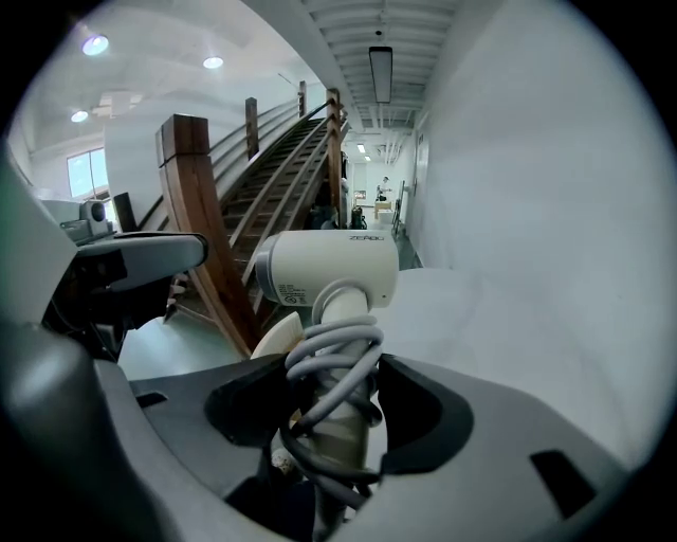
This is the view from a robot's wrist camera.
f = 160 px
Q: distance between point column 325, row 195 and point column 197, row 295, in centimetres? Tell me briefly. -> 208 centimeters or so.
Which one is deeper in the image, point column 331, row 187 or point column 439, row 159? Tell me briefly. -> Point column 331, row 187, by depth.
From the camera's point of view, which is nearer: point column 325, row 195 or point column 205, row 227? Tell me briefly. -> point column 205, row 227
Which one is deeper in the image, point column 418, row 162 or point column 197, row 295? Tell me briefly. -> I'd go with point column 418, row 162.
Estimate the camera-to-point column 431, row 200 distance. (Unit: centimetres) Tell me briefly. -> Estimated at 164 centimeters.
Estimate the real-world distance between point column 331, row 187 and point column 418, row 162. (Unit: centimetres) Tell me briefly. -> roughly 169 centimeters
